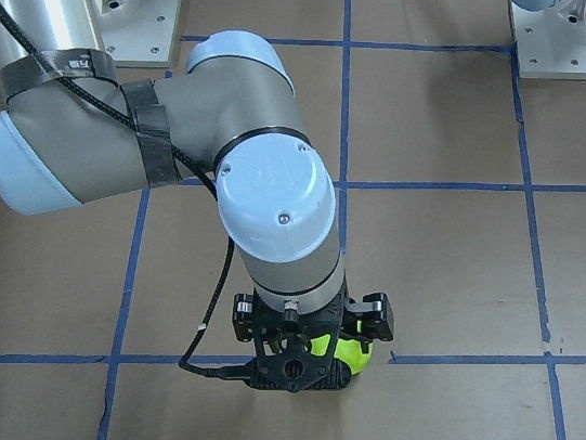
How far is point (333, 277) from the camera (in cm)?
59.2
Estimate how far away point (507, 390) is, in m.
0.845
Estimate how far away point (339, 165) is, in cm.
98.7
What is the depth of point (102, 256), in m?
0.905
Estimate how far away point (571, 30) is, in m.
1.090
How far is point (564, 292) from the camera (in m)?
0.909
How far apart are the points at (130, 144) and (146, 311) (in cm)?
38.1
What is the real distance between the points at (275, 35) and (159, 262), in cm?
39.1
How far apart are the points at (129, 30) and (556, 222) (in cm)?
65.5
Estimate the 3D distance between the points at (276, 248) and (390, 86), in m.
0.599
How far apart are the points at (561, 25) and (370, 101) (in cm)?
30.8
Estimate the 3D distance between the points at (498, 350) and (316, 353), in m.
0.309
